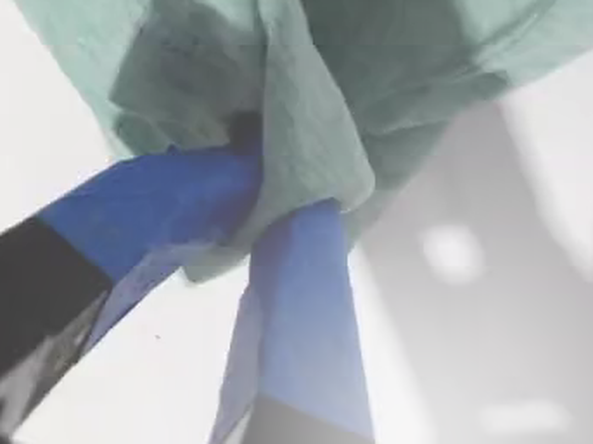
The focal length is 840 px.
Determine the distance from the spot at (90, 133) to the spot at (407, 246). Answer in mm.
101mm

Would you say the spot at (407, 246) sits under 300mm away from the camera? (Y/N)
Y

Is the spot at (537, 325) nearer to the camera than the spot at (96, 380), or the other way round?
the spot at (537, 325)

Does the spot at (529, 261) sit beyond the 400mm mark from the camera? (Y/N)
N

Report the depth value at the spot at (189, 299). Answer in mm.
259mm

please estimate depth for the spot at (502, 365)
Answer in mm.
221mm

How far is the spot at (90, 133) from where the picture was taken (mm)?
250mm

